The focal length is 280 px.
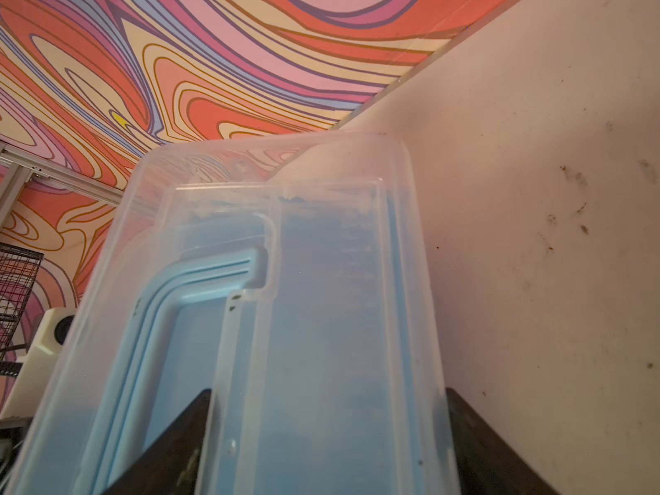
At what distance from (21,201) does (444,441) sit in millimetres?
911

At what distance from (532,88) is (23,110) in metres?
0.773

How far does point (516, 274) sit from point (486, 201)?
2.04 inches

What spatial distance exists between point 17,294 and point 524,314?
2.807 feet

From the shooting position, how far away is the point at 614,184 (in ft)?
0.472

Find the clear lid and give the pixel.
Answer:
(306,300)

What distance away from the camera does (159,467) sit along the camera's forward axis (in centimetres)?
6.3

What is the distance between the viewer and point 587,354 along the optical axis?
13.1 centimetres

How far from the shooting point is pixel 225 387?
9.9 cm

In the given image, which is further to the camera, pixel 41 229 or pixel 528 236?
pixel 41 229

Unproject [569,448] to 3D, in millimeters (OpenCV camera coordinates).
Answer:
(107, 84, 126)

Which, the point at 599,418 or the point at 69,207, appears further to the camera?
the point at 69,207

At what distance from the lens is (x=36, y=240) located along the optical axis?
611 mm

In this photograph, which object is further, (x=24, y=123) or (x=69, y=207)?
(x=69, y=207)

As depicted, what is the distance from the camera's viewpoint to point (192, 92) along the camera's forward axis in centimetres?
40.3

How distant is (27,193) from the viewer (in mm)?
612

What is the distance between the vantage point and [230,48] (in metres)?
0.335

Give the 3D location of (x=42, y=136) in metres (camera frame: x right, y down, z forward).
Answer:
(-0.594, -0.215, 0.555)
